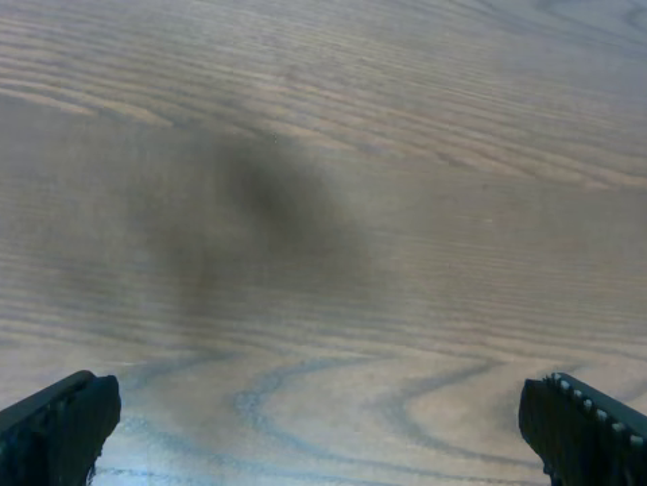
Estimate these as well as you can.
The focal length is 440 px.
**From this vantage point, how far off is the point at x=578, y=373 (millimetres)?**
About 375 mm

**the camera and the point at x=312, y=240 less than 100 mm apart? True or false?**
False

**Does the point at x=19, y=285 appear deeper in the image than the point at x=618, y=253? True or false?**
False

